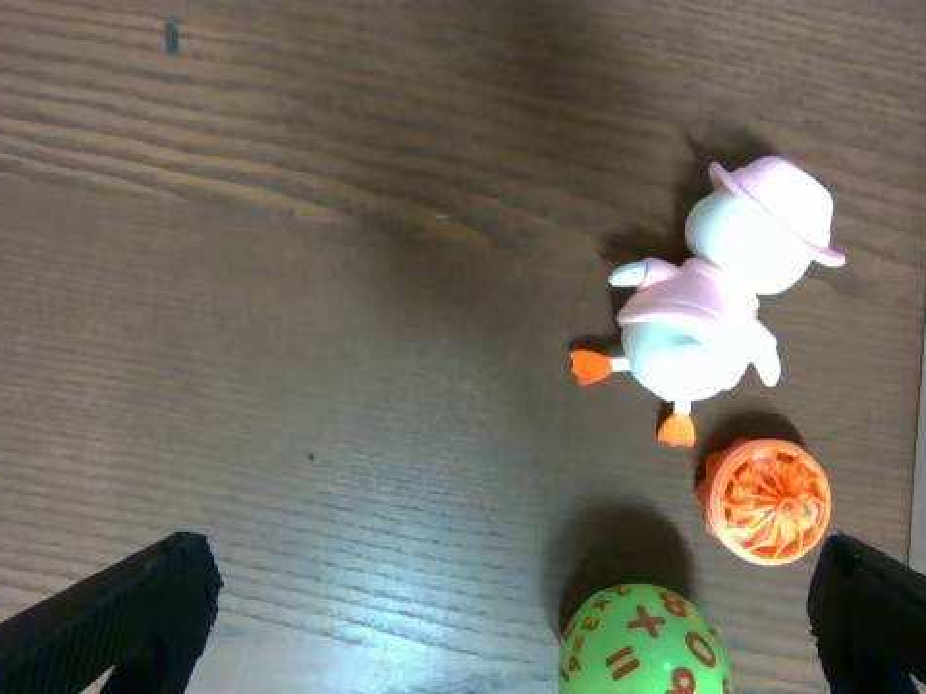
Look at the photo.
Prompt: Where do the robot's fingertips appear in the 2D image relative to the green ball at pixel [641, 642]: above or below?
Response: above

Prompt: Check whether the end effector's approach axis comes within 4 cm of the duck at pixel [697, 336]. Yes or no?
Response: no

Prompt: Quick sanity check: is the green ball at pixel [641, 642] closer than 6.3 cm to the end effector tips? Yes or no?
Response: no

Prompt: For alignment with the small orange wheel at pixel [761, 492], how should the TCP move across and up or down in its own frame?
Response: right 10.7 cm / down 9.4 cm

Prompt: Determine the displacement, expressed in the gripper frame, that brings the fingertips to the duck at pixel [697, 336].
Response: right 7.3 cm / down 2.7 cm / forward 14.1 cm

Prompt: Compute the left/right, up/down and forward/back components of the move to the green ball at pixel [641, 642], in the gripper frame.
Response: right 5.0 cm / down 11.8 cm / forward 8.1 cm

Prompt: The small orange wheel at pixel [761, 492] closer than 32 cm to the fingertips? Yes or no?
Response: yes

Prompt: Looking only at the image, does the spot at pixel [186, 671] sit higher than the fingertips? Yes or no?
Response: no

